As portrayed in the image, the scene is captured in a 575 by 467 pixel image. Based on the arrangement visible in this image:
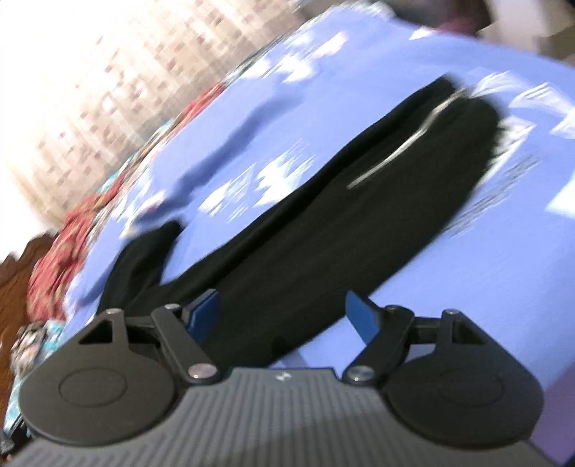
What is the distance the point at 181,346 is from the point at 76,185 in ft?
5.64

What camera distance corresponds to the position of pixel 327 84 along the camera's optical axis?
20.42 inches

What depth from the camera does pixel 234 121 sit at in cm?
59.4

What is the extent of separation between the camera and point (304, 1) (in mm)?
881

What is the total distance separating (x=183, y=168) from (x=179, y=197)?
0.07 metres

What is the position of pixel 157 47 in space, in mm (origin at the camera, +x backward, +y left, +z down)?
(-981, 624, -909)

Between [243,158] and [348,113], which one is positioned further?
[243,158]

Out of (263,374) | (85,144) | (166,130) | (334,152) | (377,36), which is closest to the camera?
(263,374)

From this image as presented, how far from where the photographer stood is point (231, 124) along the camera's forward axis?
0.60 m

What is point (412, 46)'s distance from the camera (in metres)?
0.39

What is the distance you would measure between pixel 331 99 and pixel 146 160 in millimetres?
692

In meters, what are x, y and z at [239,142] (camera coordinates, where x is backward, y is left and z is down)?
(-0.592, 0.103, -0.206)

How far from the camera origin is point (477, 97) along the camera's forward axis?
0.702ft

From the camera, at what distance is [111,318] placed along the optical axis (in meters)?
0.07

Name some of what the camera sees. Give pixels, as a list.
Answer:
- pants (323, 234)
- bedsheet (484, 287)

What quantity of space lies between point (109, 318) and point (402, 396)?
0.291 ft

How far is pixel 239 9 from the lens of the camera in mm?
968

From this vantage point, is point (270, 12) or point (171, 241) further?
point (270, 12)
